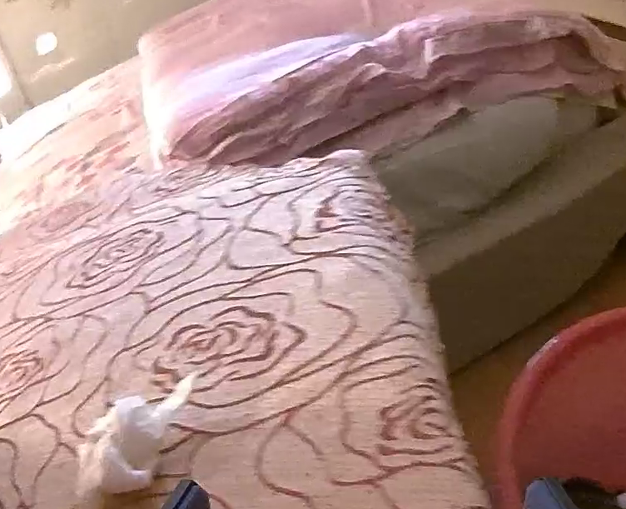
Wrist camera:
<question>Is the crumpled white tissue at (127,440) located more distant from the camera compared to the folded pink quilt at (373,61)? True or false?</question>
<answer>false</answer>
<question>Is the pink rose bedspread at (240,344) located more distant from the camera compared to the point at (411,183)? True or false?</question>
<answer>false</answer>
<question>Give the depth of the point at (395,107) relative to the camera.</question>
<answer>76.9 centimeters</answer>
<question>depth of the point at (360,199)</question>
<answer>34.5 centimeters</answer>
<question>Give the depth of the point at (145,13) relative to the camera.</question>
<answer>321.6 centimeters</answer>
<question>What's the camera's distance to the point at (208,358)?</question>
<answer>25.4 centimeters</answer>
